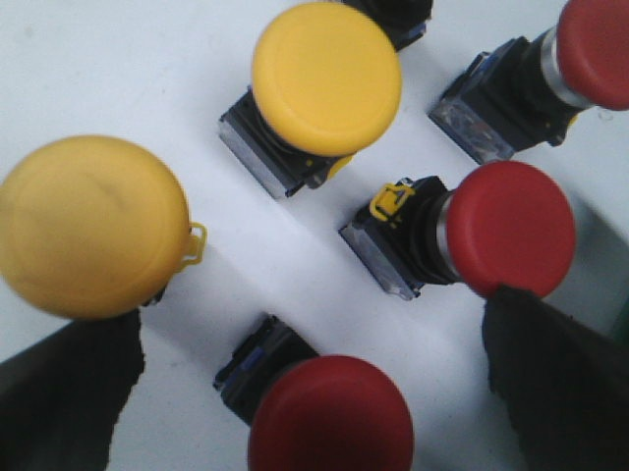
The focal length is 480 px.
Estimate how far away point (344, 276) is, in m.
0.190
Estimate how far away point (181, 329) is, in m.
0.172
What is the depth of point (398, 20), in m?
0.170
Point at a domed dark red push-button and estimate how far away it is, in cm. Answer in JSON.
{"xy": [593, 28], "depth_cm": 14.1}
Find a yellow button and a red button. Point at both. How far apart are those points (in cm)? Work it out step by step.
Yellow button: pixel (326, 80), depth ≈ 11.6 cm
Red button: pixel (332, 416), depth ≈ 10.7 cm
Offset across the image ≈ 7.6 cm
Depth offset = 11.6 - 10.7 = 0.9 cm
Straight-line distance = √(offset across the image² + depth offset²) = √(7.6² + 0.9²) = 7.7 cm
